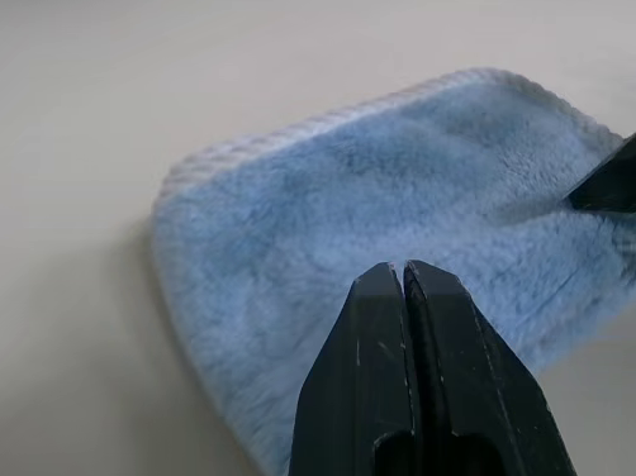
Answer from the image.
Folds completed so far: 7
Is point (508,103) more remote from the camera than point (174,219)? Yes
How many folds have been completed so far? 7 folds have been completed so far.
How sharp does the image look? Rather soft and slightly blurry
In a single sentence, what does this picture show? It shows a soft blue cloth with a whitish edge on a pale surface, with black gripper parts in front of it and at its right side.
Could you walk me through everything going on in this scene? A fluffy light blue cloth with a pale stitched border lies on a plain, pale surface. Black gripper fingers reach in from the bottom, and another dark, angular piece touches the cloth at the right edge.
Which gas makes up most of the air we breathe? Nitrogen
